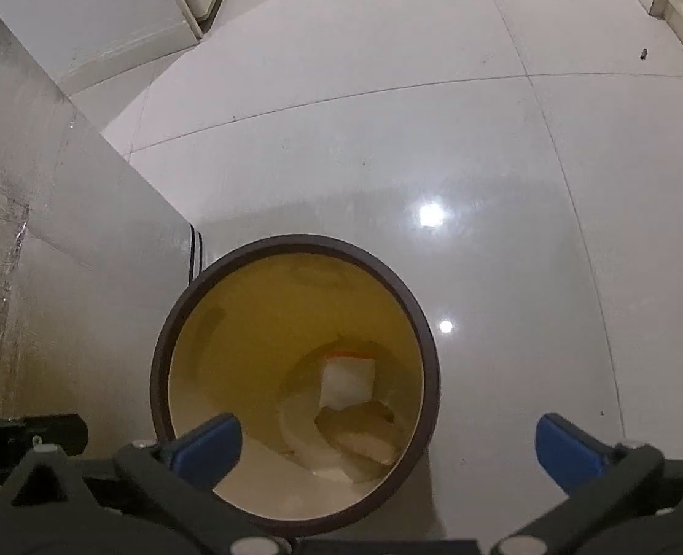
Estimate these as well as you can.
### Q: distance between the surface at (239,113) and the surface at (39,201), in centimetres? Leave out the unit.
52.9

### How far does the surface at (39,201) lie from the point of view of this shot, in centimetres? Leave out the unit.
36.5

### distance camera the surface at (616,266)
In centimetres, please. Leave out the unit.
57.3

